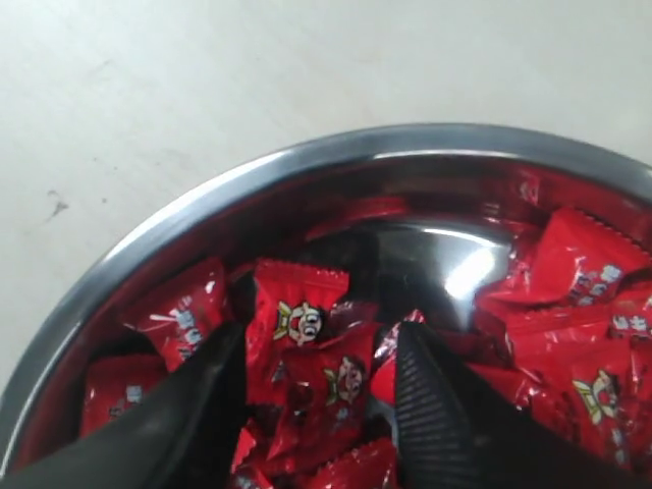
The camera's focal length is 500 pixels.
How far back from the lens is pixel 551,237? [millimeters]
133
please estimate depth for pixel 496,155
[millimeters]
116
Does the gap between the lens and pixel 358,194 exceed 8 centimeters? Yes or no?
Yes
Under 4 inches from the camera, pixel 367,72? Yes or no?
No
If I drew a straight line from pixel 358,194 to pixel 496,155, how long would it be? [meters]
0.04
